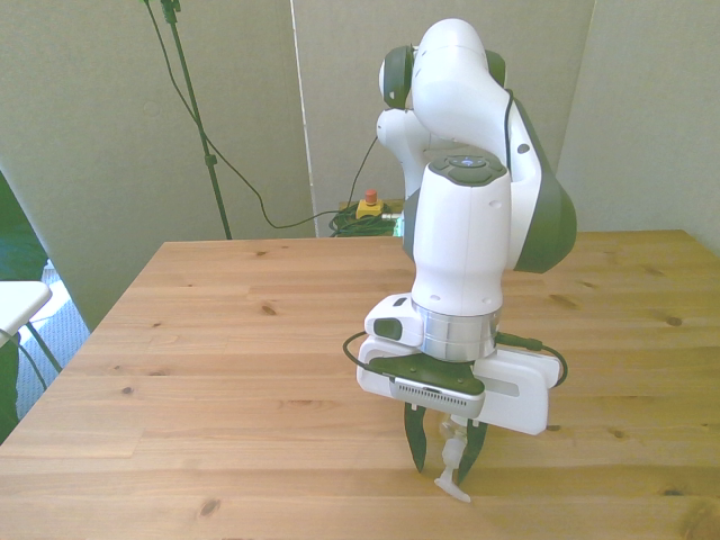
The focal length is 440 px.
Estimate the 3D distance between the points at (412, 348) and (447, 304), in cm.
7.2
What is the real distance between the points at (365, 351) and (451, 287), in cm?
13.1
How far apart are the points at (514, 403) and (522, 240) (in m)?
0.161
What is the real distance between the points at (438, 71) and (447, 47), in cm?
4.4
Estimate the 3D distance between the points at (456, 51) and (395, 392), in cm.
44.0
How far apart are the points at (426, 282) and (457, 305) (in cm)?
3.5
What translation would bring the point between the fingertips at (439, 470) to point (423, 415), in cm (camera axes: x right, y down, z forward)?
-2.1, -6.9, -1.7
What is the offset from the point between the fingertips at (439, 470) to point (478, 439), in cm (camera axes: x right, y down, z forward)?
3.3, -5.4, -4.7
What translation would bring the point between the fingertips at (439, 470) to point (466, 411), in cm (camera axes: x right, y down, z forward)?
1.7, -8.7, -5.9
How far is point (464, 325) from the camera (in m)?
0.395
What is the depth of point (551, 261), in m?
0.458
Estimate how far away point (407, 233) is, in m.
0.448
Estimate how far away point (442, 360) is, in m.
0.428
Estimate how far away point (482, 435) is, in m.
0.457
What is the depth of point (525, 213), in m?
0.447
